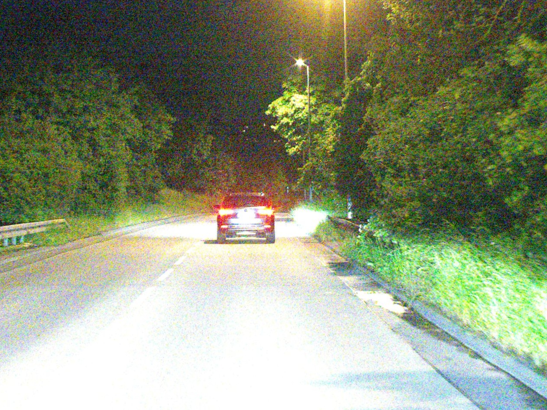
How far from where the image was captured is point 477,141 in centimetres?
1923

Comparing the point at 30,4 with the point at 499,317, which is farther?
the point at 30,4

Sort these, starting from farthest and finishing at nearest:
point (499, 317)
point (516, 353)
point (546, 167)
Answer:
point (546, 167), point (499, 317), point (516, 353)

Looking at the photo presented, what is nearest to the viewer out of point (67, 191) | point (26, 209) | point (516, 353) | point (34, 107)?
point (516, 353)

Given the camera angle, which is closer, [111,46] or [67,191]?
[67,191]

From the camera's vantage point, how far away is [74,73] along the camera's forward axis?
59.5 m

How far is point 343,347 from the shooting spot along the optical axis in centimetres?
1520

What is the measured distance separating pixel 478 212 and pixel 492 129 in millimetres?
2103

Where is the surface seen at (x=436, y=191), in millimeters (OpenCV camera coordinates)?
(2015, -169, 18413)

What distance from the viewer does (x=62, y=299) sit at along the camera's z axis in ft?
72.0

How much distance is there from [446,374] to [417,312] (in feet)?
21.3

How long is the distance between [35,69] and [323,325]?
41574mm

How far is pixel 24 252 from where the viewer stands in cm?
3636

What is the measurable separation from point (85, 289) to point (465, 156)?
781 centimetres

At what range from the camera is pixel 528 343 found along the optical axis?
1260 cm

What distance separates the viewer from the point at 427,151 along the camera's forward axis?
1918 centimetres

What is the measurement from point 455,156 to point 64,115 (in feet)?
130

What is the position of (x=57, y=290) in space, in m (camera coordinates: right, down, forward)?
(-3.47, 1.37, 23.82)

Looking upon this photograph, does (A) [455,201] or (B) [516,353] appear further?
(A) [455,201]

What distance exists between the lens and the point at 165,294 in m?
23.1

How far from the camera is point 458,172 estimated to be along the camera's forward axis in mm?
18804

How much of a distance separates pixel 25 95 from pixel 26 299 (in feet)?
93.3

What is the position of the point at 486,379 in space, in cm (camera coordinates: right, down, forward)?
(179, 146, 1251)
